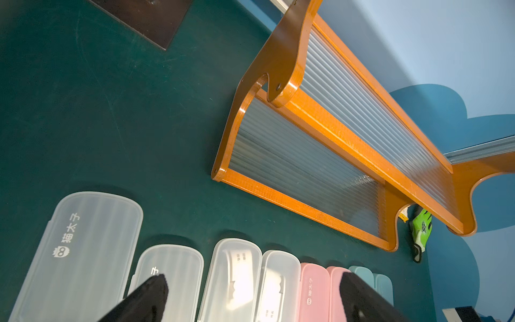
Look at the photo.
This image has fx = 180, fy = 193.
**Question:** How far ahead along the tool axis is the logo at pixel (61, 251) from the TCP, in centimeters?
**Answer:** around 5.6 centimeters

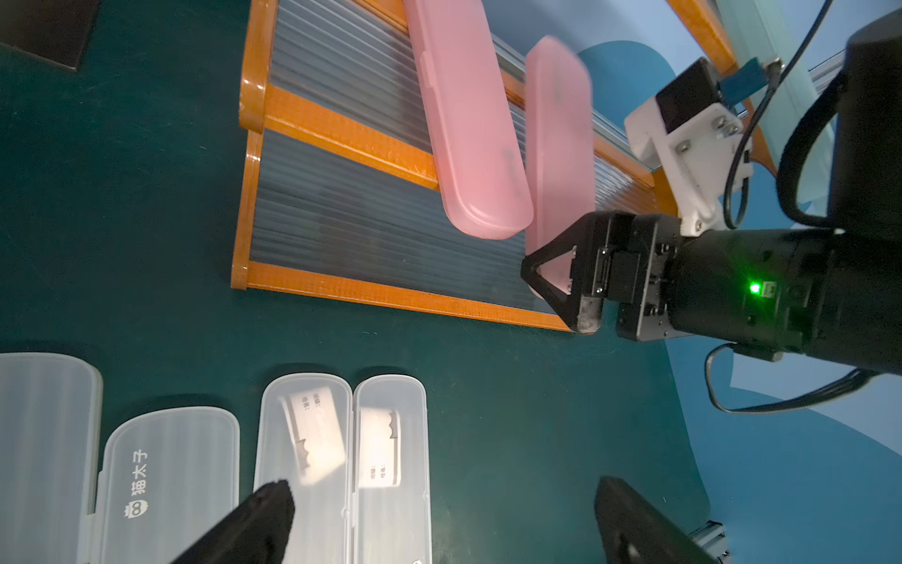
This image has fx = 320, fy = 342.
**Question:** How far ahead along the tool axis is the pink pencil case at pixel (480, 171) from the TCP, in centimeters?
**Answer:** around 16.1 centimeters

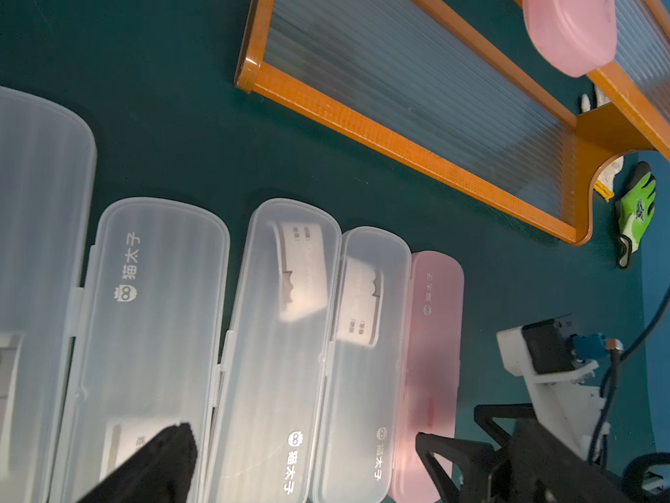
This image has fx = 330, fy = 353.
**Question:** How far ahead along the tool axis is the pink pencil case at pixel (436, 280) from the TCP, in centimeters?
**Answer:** around 20.8 centimeters

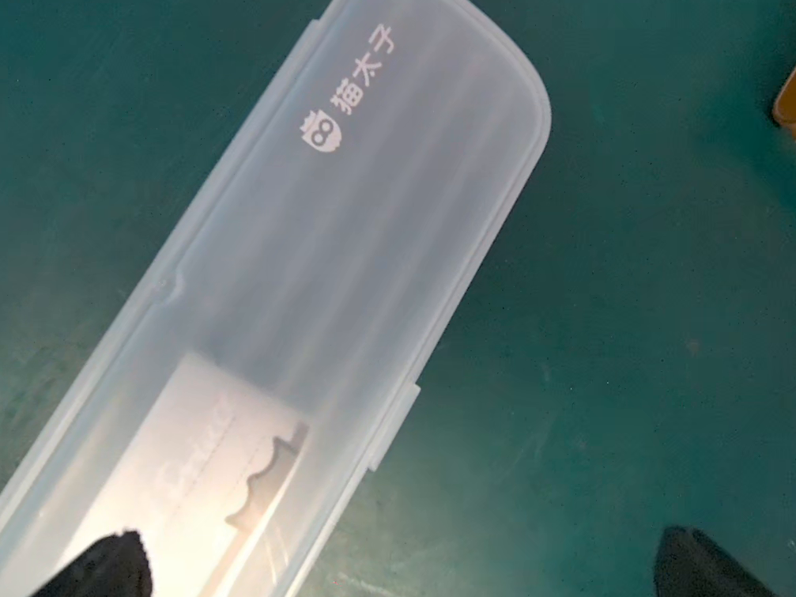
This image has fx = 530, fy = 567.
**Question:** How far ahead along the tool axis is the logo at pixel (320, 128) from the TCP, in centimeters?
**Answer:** around 7.7 centimeters

